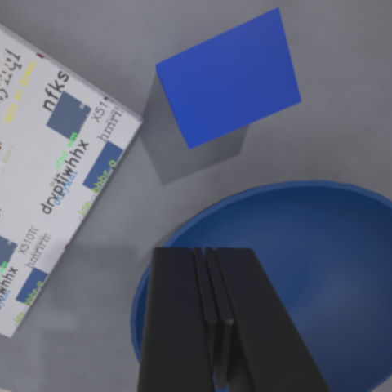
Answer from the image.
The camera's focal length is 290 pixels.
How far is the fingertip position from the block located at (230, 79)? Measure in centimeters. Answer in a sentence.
The distance from the fingertips to the block located at (230, 79) is 7.8 centimetres.

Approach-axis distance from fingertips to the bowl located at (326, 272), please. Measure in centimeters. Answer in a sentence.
Measured along the approach axis, the fingertips are short of the bowl by 11.1 centimetres.

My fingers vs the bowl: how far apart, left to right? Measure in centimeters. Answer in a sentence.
The left-right offset of the bowl with respect to the end effector is 10.6 centimetres to the right.

